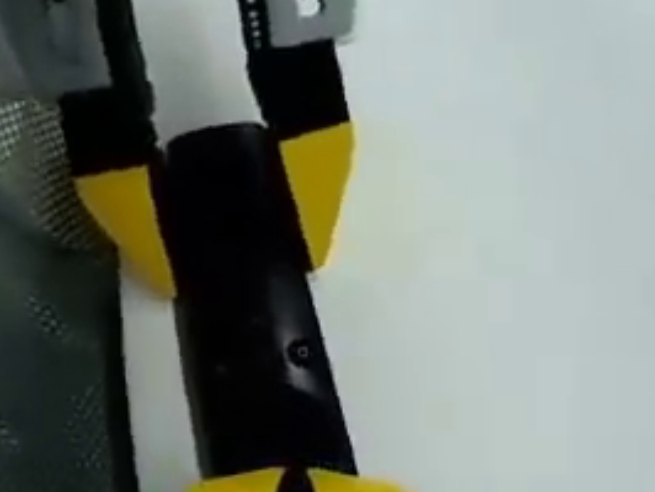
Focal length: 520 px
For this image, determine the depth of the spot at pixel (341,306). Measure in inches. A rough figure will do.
~6 in.
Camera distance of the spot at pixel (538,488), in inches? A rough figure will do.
~5 in.
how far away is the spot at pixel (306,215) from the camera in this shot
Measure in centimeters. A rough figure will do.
~14 cm.
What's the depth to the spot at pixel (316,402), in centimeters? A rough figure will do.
~13 cm.
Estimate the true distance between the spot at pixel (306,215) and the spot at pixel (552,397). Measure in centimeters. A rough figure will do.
~9 cm.
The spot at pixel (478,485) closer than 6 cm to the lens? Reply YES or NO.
NO.
